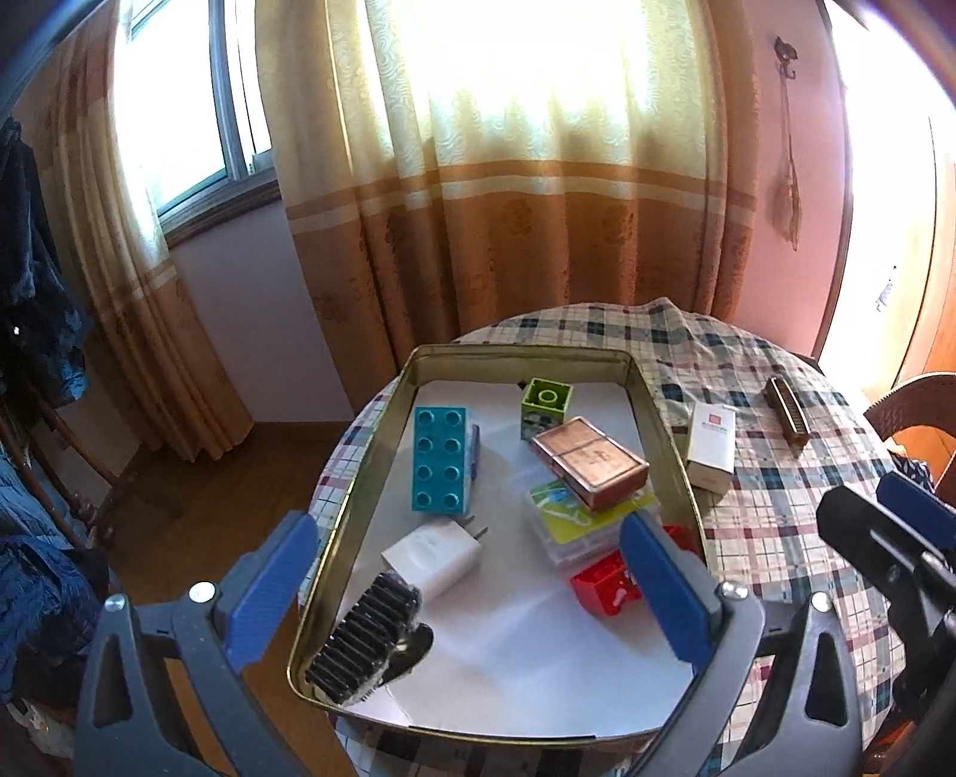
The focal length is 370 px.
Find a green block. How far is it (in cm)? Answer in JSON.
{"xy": [545, 400], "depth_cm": 25.3}
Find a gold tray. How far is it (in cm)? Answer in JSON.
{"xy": [493, 363], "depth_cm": 32.5}
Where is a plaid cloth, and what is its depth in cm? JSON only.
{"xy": [762, 541], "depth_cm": 18.6}
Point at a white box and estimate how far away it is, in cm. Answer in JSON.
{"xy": [711, 446], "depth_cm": 23.0}
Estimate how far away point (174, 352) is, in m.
0.869
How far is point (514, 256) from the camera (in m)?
0.666
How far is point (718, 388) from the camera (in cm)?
31.4
